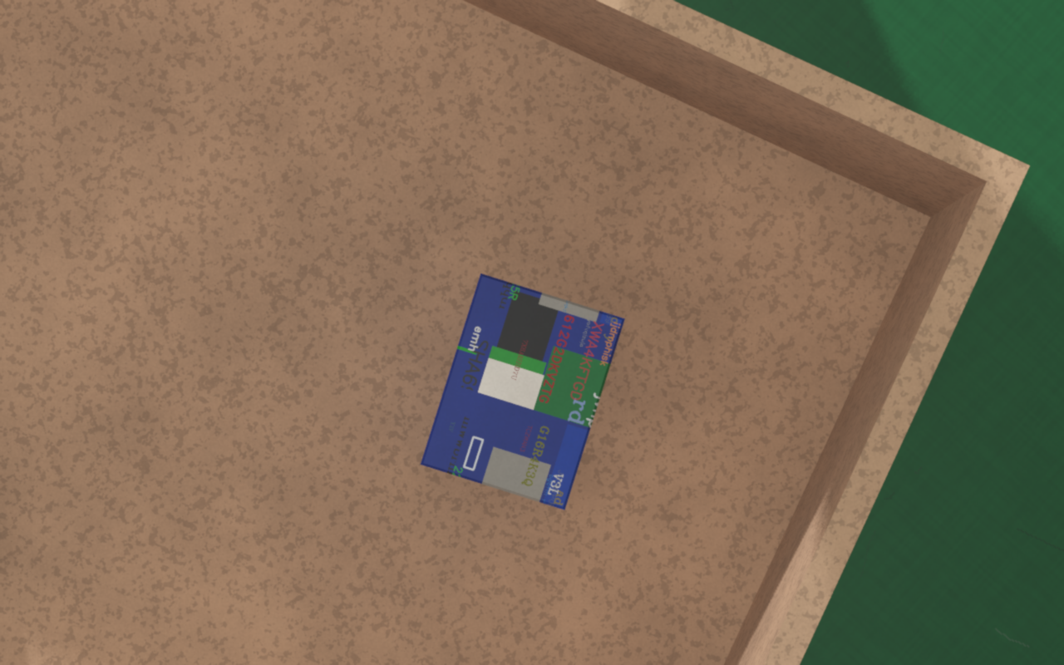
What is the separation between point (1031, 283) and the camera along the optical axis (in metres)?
1.360

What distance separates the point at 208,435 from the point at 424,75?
0.470 ft

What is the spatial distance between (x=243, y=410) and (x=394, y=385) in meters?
0.052

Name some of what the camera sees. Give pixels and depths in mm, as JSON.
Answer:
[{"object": "box", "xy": [522, 391], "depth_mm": 1303}]

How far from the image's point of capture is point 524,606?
53.28 inches

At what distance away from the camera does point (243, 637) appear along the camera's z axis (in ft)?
4.438

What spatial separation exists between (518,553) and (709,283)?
0.113 m

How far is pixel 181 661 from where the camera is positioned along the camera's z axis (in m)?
1.352

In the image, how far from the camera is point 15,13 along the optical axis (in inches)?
53.55

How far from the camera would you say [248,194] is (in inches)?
53.47

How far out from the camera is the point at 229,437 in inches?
53.35

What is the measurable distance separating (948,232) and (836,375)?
0.119 meters

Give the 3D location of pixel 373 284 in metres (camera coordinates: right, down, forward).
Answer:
(-0.054, -0.016, 1.357)

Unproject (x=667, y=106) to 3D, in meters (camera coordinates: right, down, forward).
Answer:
(0.046, -0.077, 1.359)

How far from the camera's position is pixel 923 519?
4.453ft
